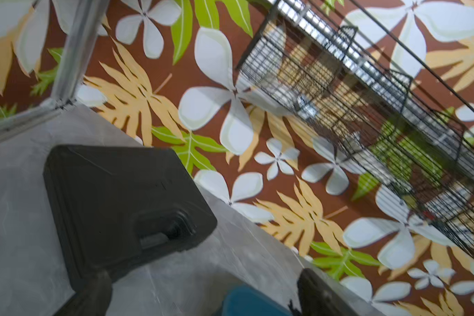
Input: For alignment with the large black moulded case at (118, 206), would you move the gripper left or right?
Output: Left.
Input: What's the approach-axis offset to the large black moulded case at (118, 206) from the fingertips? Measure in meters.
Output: 0.189 metres.
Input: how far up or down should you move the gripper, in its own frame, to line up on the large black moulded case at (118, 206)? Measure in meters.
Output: Down 0.115 metres.
